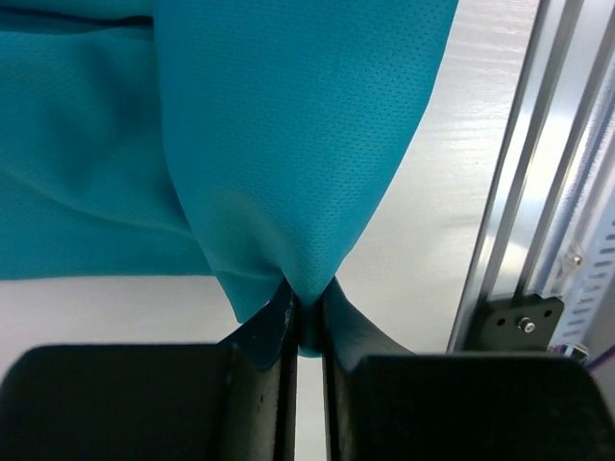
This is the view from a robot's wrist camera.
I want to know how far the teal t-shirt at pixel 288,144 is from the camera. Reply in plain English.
10.6 centimetres or so.

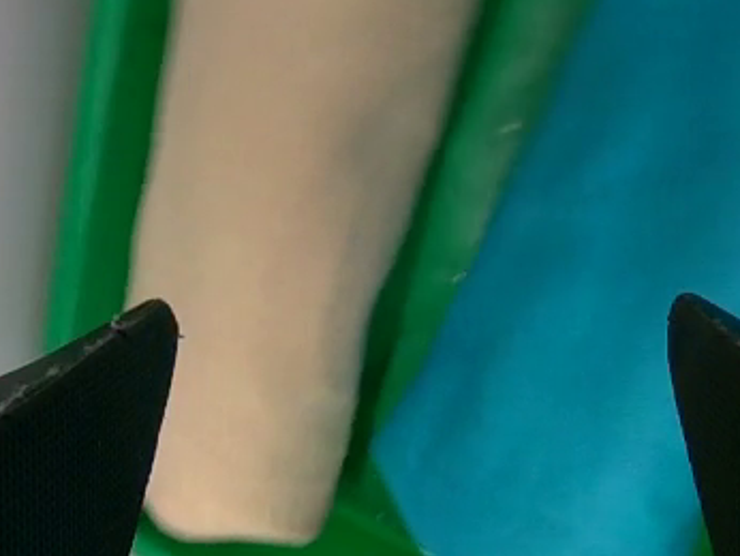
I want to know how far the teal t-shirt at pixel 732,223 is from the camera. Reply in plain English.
20.0 centimetres or so.

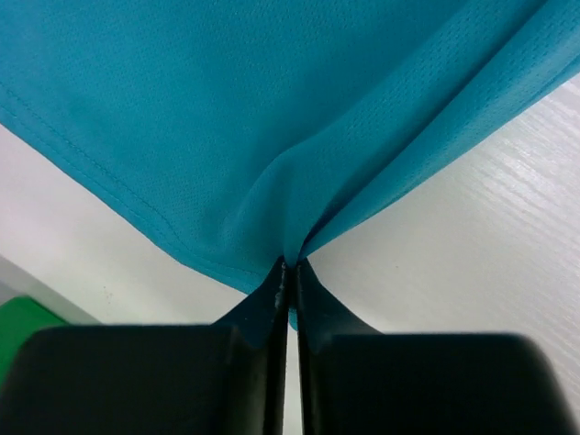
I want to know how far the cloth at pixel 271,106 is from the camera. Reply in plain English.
12.4 centimetres or so.

